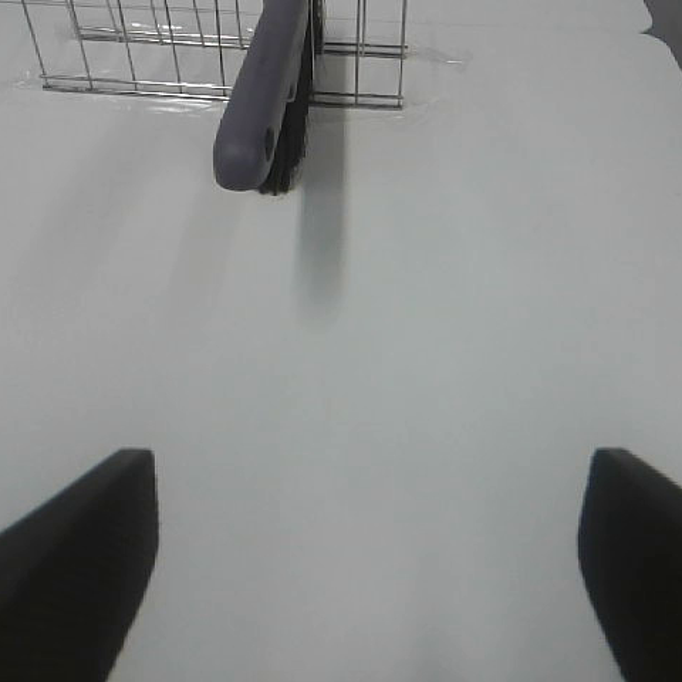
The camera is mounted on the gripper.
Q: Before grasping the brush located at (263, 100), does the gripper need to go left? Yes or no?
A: Yes.
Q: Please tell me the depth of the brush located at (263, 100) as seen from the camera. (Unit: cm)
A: Around 35.7 centimetres.
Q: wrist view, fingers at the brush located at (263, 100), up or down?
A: Up.
